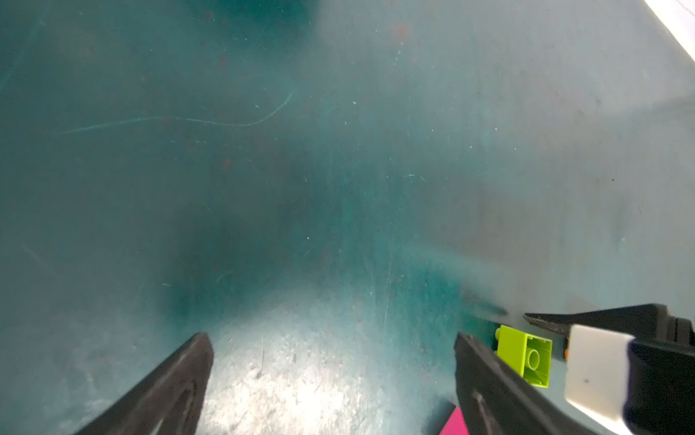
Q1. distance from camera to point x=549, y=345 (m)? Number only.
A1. 0.200

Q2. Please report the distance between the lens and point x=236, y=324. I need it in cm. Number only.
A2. 12.8

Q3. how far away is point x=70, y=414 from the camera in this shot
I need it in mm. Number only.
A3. 100

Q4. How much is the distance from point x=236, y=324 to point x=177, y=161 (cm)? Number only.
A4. 7.9

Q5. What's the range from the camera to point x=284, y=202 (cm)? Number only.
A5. 14.0

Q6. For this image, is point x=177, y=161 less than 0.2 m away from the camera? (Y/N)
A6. Y

